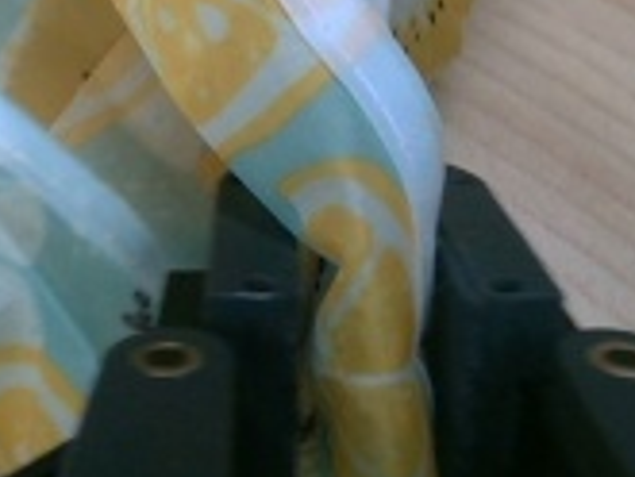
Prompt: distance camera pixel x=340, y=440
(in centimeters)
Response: 8.3 cm

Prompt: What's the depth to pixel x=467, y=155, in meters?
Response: 0.132 m

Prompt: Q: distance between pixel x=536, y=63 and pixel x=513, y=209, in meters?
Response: 0.026 m

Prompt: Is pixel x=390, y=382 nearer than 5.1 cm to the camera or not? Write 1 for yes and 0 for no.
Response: 0

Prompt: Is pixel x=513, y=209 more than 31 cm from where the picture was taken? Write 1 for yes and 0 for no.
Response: 0

